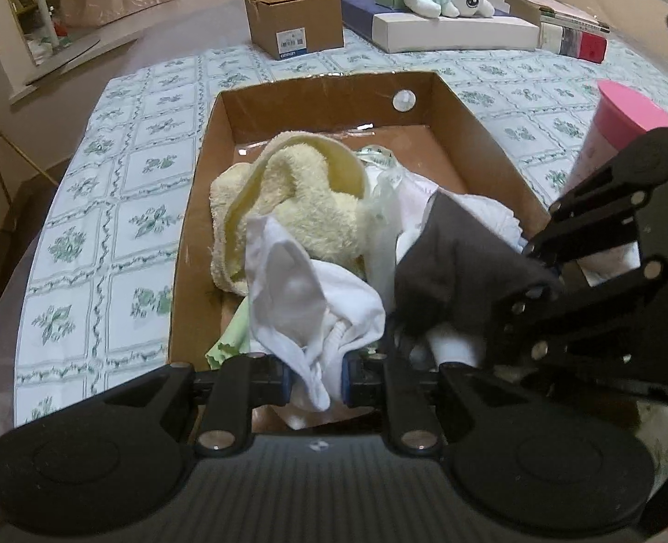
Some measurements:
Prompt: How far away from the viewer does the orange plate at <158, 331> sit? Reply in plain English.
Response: The camera can't see the orange plate from here.

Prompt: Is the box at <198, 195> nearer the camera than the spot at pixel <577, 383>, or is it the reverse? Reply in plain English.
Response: It's the spot at pixel <577, 383>.

